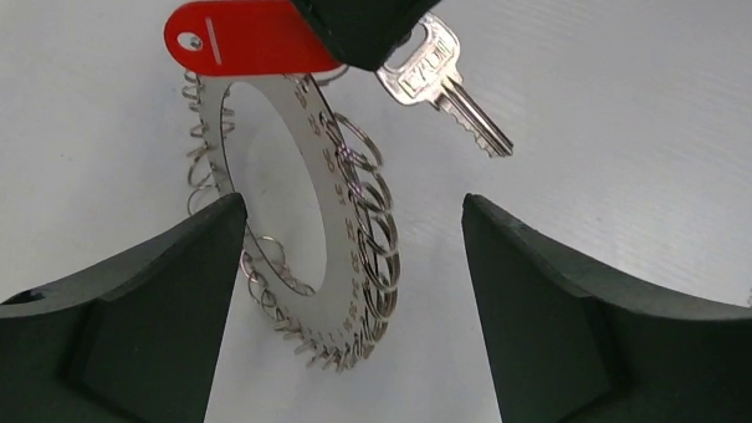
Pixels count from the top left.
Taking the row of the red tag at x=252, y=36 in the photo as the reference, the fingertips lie below it.
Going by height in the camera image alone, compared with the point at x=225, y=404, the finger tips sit higher.
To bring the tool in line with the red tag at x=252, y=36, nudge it left.
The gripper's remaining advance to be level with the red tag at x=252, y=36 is 1.1 cm.
